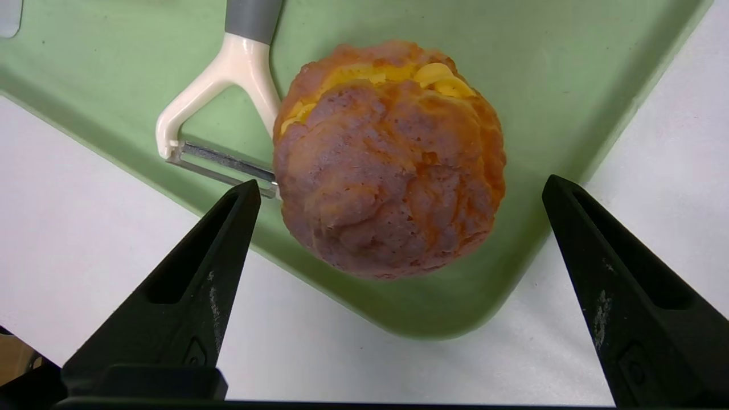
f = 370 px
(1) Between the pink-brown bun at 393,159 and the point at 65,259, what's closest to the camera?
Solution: The pink-brown bun at 393,159.
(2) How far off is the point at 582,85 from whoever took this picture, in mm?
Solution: 131 mm.
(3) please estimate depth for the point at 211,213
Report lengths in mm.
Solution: 105 mm.
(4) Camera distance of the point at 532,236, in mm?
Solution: 140 mm.
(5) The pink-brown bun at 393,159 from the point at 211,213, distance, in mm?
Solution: 54 mm.
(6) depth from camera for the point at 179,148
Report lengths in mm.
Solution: 166 mm.
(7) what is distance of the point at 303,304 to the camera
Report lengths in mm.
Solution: 167 mm.
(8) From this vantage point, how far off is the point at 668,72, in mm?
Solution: 127 mm.
